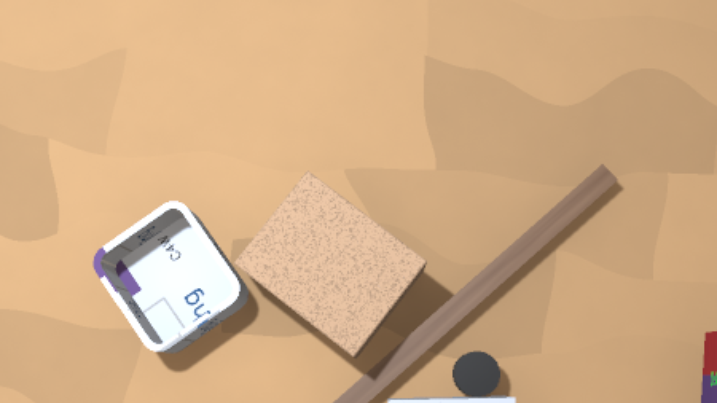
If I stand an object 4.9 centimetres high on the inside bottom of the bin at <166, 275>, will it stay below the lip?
No.
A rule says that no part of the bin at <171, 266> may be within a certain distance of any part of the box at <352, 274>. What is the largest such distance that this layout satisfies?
0.5 centimetres.
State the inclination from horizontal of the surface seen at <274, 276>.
0°.
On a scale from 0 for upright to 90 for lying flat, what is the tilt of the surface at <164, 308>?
90°.
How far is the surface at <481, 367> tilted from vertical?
90°.
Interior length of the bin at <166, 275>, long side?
6.7 centimetres.
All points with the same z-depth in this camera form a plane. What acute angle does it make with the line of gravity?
80°.
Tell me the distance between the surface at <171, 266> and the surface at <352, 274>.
13.3 centimetres.
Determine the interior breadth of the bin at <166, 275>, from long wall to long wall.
6.0 centimetres.
